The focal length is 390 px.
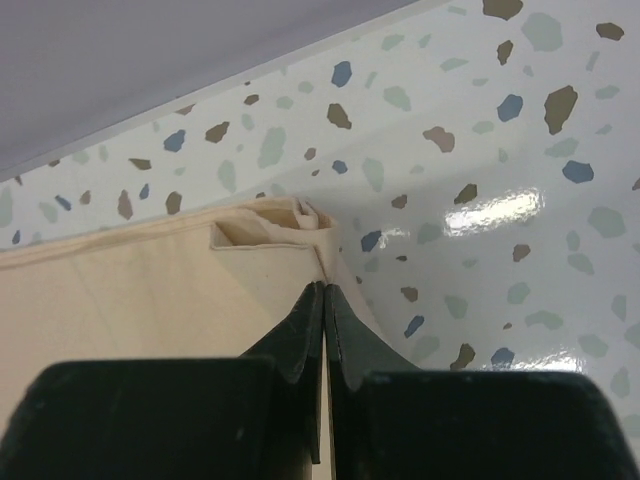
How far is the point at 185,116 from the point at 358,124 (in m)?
0.12

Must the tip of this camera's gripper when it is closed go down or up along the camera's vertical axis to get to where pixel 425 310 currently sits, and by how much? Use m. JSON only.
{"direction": "down", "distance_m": 0.021}

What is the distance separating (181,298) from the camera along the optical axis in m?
0.26

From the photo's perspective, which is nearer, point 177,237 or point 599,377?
point 599,377

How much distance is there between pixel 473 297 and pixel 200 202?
0.606 feet

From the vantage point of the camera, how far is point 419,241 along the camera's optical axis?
236 mm

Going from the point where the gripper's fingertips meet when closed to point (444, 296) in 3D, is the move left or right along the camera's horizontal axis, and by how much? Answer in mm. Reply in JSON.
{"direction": "right", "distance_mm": 71}

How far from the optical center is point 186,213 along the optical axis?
0.27 m

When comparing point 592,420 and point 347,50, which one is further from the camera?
point 347,50

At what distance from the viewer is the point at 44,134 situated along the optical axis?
0.28 m

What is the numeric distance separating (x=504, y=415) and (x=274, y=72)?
10.10 inches

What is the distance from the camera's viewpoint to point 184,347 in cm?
26.1

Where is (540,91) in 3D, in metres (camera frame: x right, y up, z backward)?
(0.119, 0.087, -0.218)

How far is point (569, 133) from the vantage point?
0.22 m

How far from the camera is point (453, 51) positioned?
0.23 meters

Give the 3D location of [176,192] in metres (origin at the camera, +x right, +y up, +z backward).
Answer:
(-0.104, 0.037, -0.269)

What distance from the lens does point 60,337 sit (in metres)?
0.28

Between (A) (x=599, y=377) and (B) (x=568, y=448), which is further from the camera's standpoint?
(A) (x=599, y=377)

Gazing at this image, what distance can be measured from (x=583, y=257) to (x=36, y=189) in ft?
1.23

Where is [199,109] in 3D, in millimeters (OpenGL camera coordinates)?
(-86, 92, -262)

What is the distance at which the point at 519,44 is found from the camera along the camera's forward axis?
219mm

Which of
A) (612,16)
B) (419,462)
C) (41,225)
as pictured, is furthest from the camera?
(41,225)

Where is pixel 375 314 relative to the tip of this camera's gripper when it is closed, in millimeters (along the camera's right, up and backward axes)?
(31, -24, -94)

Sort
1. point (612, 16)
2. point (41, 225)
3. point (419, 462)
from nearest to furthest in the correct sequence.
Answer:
point (419, 462), point (612, 16), point (41, 225)

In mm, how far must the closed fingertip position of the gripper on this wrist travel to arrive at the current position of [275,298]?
95

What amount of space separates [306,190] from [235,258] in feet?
0.20

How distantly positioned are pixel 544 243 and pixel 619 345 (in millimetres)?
69
